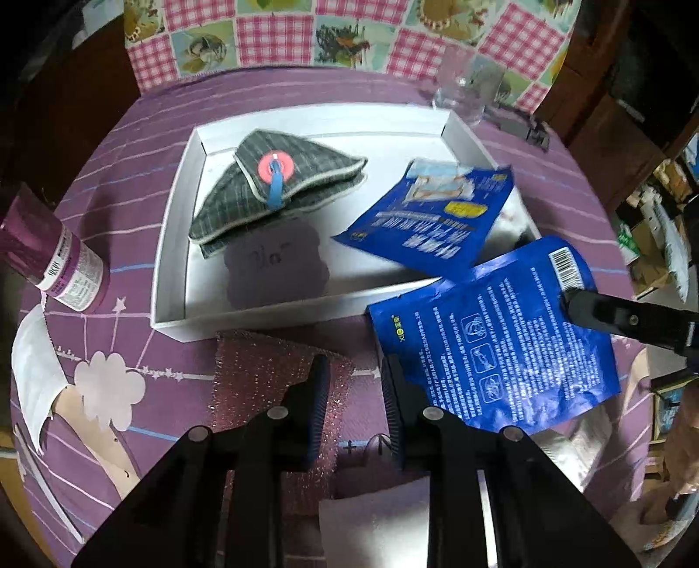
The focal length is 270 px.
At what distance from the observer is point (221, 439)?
0.219 feet

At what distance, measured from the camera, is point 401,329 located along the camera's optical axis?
141 millimetres

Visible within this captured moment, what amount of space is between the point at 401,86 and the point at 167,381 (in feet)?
1.499

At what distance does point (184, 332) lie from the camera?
13.5cm

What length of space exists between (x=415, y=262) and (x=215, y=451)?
0.134m

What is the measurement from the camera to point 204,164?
0.213 m

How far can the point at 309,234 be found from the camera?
17.3 centimetres

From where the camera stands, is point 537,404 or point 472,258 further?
point 472,258

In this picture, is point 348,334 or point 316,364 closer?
point 316,364

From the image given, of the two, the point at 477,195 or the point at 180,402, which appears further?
the point at 477,195

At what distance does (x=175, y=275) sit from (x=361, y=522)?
0.184 metres

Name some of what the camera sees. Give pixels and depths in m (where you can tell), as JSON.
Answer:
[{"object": "purple bottle", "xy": [53, 258]}, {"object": "pink glittery sponge", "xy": [266, 384], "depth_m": 0.135}, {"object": "plaid pouch", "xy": [270, 187], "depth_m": 0.156}, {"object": "white tray", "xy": [173, 244], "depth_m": 0.153}, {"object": "blue packet", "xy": [432, 218], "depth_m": 0.168}, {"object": "glass", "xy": [463, 88]}]

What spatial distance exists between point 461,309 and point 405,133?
0.715 feet

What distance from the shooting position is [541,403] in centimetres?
10.6

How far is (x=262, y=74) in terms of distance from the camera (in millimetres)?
306

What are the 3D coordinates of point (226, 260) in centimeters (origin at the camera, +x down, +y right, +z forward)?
(-2.2, -8.5, 16.2)

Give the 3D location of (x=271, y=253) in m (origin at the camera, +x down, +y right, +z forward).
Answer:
(-0.025, -0.052, 0.161)

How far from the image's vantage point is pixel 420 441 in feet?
0.229
